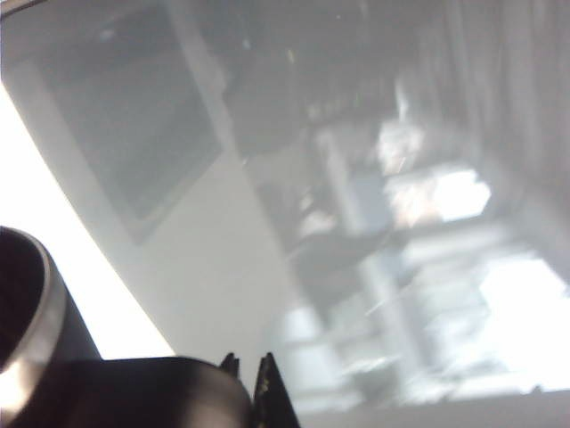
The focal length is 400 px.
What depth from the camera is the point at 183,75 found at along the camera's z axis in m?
0.30

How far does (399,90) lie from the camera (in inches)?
11.45

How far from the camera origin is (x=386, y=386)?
428 millimetres

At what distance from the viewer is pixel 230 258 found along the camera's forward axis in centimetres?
37.2

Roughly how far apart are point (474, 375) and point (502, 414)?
6.5cm

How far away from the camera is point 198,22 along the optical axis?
28.2cm

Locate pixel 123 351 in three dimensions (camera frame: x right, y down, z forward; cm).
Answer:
(-17.6, 14.7, 43.0)

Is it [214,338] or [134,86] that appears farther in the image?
[214,338]

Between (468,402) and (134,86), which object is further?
(468,402)

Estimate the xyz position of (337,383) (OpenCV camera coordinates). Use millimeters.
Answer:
(51, 183, 435)

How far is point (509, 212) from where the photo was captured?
32.3 centimetres

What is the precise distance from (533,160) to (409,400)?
0.915 ft

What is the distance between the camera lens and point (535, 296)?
0.35m

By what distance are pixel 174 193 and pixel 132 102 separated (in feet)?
0.26

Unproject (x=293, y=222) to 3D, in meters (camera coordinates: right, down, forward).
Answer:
(0.003, 0.008, 0.349)

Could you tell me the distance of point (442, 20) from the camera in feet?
0.88

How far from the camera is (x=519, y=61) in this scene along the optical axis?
0.901ft

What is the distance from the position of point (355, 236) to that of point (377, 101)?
0.12 meters

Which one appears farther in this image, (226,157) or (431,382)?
(431,382)

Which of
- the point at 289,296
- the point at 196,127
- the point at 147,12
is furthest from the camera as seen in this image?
the point at 289,296

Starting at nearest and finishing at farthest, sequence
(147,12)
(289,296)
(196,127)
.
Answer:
(147,12) → (196,127) → (289,296)

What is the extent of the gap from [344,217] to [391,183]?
0.05m

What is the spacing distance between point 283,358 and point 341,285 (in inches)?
4.42
